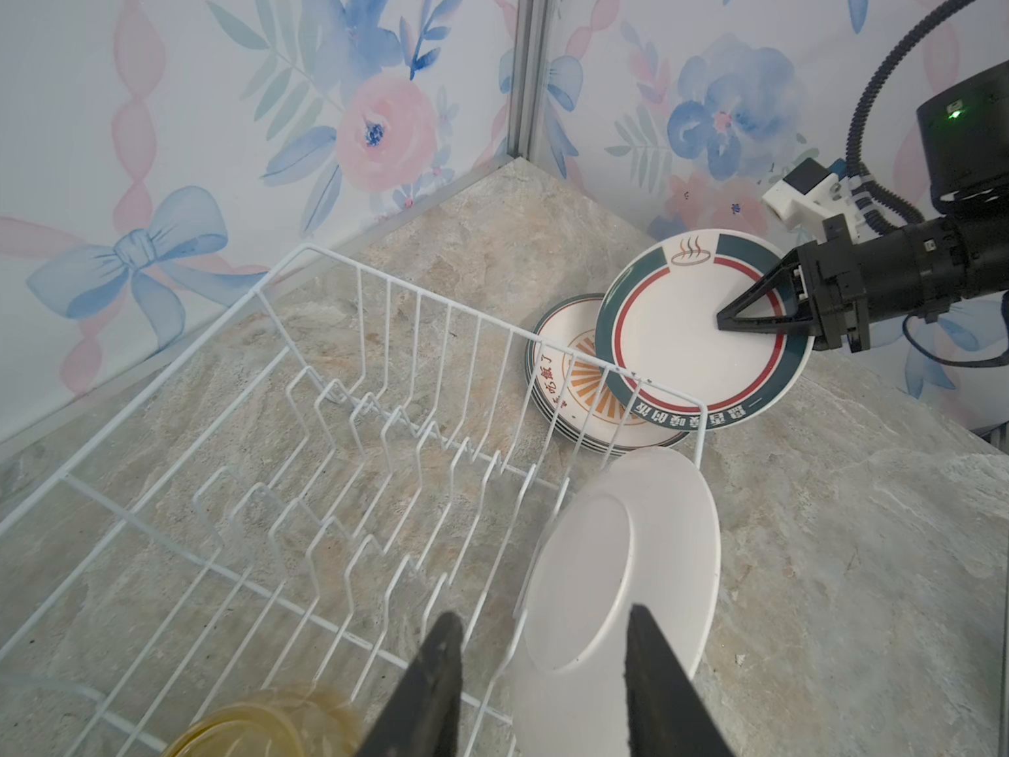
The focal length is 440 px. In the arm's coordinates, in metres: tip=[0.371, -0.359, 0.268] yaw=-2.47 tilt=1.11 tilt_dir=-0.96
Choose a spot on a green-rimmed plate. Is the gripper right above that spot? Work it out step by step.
Green-rimmed plate: pixel (685, 346)
Spot straight below the gripper: (490, 703)
Error right in the picture ≈ 0.161 m
Error up in the picture ≈ 0.244 m
Picture right, in the arm's axes = (cos(yaw), sin(yaw)) = (cos(-2.47), sin(-2.47)) = (-0.783, -0.622)
Picture up, in the arm's axes = (-sin(yaw), cos(yaw)) = (0.622, -0.783)
Move = error right × picture right + error up × picture up = 0.161 × (-0.783, -0.622) + 0.244 × (0.622, -0.783) = (0.026, -0.291) m
New position = tip + move = (0.371, -0.359) + (0.026, -0.291) = (0.397, -0.650) m
Distance to move = √(0.026² + (-0.291)²) = 0.292 m
Lined up (within 0.02 m)? 0.292 ≥ 0.02, so no
